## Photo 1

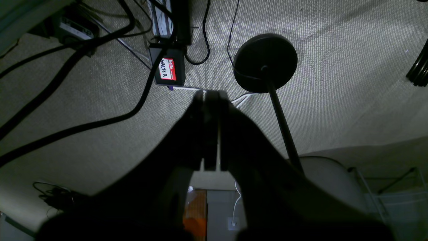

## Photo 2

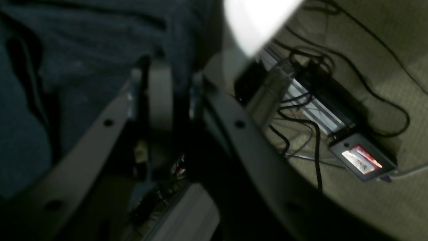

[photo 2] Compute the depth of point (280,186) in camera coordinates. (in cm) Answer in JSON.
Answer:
{"answer_cm": 6.6}
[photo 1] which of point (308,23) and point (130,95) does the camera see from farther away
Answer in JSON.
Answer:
{"answer": "point (130,95)"}
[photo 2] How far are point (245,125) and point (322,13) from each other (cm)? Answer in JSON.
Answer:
{"answer_cm": 76.9}
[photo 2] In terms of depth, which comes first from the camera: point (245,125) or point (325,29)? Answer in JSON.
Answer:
{"answer": "point (245,125)"}
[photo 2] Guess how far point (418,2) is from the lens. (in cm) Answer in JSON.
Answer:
{"answer_cm": 68.3}
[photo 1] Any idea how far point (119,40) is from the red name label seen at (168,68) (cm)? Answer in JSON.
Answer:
{"answer_cm": 18.8}
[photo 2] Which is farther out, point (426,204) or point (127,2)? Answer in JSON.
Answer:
{"answer": "point (426,204)"}
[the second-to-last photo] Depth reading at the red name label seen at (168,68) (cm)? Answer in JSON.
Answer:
{"answer_cm": 57.0}
